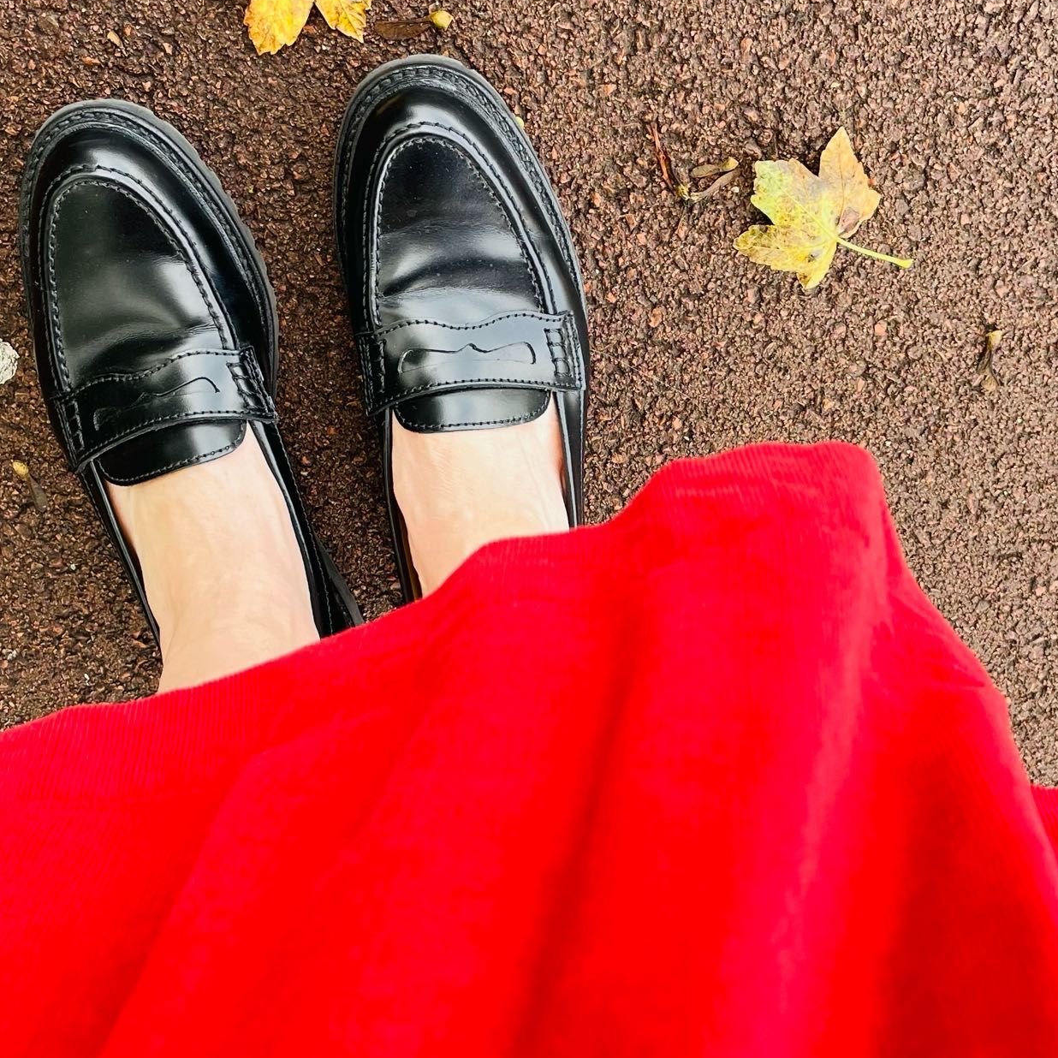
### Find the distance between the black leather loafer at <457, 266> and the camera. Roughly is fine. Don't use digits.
sixty-three centimetres

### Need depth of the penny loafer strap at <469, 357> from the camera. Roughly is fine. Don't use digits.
sixty-two centimetres

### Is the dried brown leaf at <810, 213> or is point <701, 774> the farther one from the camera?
the dried brown leaf at <810, 213>

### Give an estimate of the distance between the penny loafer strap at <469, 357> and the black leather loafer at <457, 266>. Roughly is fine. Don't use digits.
four centimetres

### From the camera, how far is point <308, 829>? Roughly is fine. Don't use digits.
thirty-six centimetres

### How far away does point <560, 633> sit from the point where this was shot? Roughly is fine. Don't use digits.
thirty-eight centimetres

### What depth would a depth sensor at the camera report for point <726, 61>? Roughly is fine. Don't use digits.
sixty centimetres

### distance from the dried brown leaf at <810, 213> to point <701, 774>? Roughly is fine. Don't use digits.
thirty-six centimetres

